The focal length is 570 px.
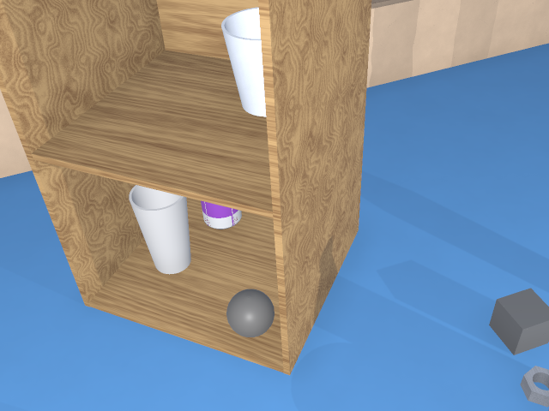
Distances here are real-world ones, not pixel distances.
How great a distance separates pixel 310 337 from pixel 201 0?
1.331 ft

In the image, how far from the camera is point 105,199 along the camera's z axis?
2.233 feet

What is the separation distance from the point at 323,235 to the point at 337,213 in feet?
0.15

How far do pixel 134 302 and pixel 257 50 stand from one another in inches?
13.47

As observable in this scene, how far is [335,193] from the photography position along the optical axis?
2.036 ft

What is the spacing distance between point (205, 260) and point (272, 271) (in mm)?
89

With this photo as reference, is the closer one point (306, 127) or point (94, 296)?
point (306, 127)

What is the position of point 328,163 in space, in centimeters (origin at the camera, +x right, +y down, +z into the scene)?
(5.4, -4.2, 56.8)

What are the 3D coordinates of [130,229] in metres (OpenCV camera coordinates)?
(-0.186, 0.031, 0.743)

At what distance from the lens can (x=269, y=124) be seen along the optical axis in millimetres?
415

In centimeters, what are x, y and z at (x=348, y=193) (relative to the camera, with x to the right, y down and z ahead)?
(8.8, -1.4, 67.8)

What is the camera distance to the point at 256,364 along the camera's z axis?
2.041 ft

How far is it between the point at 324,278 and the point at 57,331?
0.32m

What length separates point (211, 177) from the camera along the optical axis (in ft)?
1.68

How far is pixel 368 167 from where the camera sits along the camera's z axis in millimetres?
891

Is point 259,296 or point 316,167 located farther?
point 259,296

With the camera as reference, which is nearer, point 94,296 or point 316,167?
point 316,167

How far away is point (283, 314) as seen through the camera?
54.8 centimetres

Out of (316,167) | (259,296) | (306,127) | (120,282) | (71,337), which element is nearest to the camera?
(306,127)

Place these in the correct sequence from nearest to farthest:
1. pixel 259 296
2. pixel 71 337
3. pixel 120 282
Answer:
pixel 259 296, pixel 71 337, pixel 120 282

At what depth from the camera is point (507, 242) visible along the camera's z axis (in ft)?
2.45

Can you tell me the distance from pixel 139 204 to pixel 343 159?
9.93 inches

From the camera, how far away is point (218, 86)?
0.64 meters
